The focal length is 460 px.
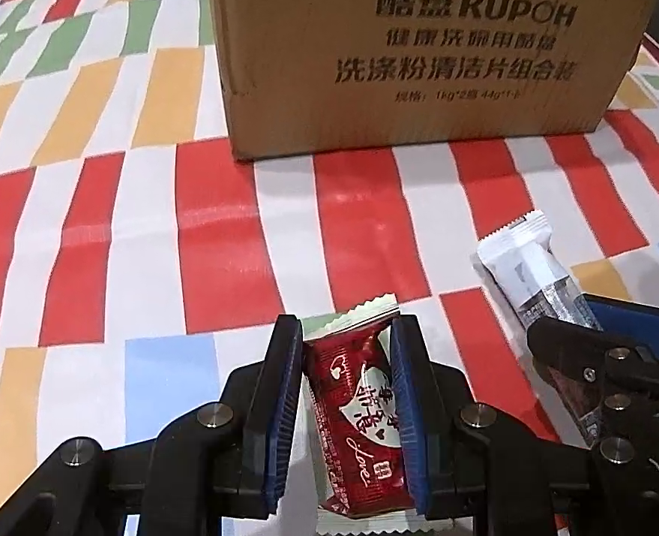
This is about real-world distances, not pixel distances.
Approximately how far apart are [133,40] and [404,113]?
23.3 cm

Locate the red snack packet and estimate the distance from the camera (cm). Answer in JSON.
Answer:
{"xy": [359, 423], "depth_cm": 10.6}

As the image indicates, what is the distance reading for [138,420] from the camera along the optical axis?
0.160 metres

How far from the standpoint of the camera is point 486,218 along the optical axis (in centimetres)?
21.7

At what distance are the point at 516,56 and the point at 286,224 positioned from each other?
13.9 centimetres

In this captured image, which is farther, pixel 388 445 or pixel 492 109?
pixel 492 109

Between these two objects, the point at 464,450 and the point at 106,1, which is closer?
the point at 464,450

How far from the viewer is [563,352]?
0.139m

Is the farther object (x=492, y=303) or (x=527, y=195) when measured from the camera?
(x=527, y=195)

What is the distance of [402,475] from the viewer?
3.84 inches

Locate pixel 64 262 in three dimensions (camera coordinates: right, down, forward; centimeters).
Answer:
(-12.8, 0.1, 19.6)

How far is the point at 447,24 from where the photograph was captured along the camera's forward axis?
0.577 feet

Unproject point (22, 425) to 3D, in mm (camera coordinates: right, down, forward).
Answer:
(-126, 69, 152)

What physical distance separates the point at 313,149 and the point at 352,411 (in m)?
0.158

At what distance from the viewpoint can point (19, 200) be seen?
0.708 ft

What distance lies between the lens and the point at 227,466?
0.235 ft

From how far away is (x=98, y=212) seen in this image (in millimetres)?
213

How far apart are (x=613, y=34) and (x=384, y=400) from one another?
0.717ft
